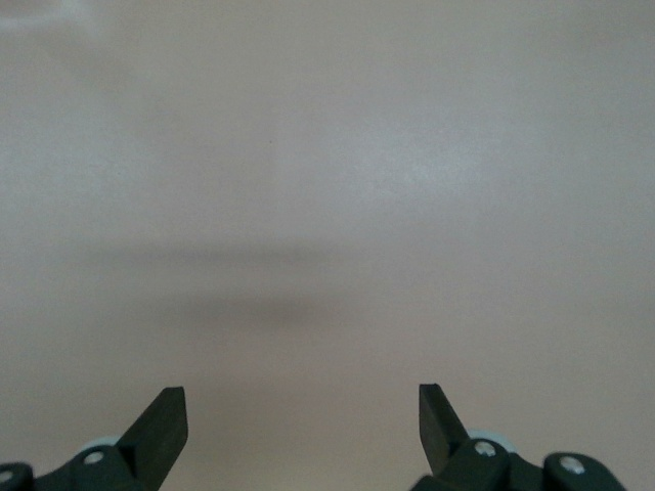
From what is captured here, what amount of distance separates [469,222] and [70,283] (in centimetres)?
64.5

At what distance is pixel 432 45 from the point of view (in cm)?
57.6

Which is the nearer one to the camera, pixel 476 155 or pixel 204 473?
pixel 476 155

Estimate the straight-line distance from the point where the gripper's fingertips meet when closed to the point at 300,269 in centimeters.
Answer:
46.2

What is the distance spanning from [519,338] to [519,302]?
0.190 feet

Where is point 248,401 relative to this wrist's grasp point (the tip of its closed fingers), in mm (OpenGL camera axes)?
(-125, -196, -491)

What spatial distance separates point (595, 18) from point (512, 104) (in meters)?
0.162

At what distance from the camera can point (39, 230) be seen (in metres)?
0.631

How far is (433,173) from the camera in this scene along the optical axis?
59.9 centimetres

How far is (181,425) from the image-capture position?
14.9 centimetres

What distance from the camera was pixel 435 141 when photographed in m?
0.593

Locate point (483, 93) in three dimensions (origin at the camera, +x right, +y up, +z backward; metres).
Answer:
(0.227, 0.227, -0.581)

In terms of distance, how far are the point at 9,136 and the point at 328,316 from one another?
1.890 ft

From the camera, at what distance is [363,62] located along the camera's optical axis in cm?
58.4

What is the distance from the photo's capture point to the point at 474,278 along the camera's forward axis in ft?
2.011

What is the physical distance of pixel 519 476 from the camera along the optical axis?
0.333 feet

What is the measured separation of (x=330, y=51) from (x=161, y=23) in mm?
259

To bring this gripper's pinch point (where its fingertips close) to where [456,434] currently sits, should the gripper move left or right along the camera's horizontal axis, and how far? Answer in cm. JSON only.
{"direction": "right", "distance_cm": 4.8}

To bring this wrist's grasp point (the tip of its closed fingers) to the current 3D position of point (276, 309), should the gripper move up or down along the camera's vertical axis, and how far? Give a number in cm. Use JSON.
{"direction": "down", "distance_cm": 4.0}

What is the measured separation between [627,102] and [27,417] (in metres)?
1.077

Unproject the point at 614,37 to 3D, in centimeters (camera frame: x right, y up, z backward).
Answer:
(40.9, 30.2, -56.5)

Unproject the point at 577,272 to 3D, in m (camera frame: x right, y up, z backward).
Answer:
(0.381, -0.039, -0.604)

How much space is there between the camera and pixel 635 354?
2.015 feet
